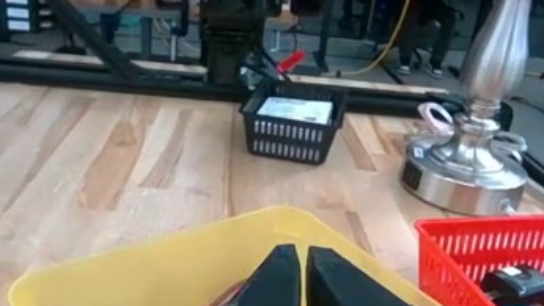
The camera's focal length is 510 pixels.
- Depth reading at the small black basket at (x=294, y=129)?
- Estimated at 22.1 inches.
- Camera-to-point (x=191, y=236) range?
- It's 12.0 inches away.
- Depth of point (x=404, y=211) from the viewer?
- Looks like 19.9 inches.
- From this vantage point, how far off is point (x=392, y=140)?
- The depth is 27.0 inches.
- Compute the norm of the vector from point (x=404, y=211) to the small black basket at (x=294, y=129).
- Best guess: 5.8 inches.
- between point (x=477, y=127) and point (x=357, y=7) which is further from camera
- My answer is point (x=357, y=7).
